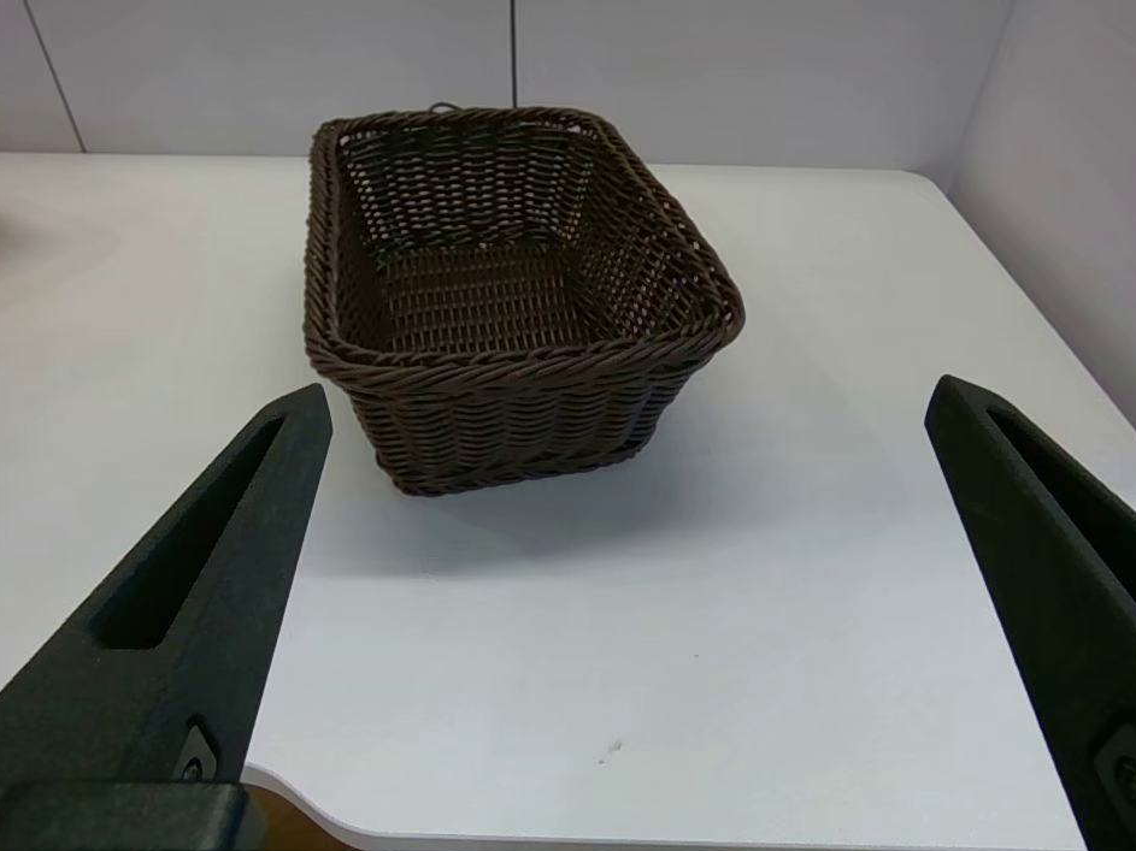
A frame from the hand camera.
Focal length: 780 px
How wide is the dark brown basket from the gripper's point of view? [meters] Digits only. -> 0.197
